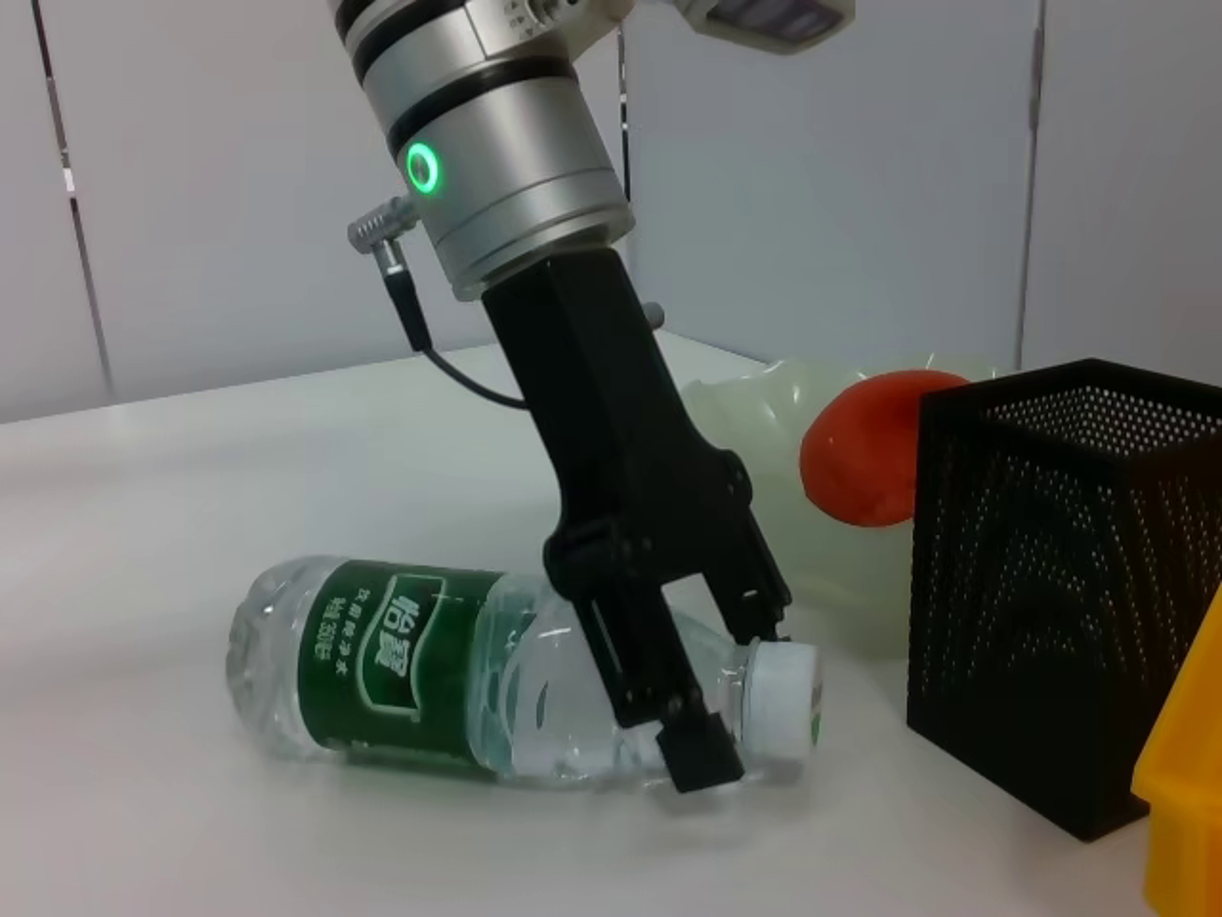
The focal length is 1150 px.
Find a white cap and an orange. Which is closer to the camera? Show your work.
White cap: pixel (783, 696), depth ≈ 31.6 cm
Orange: pixel (871, 449), depth ≈ 49.0 cm
Depths: 31.6 < 49.0
Closer to the camera: white cap
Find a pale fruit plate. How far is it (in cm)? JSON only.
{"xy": [755, 411], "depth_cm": 56.8}
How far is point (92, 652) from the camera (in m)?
0.45
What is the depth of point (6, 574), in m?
0.52
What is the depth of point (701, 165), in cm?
83.8
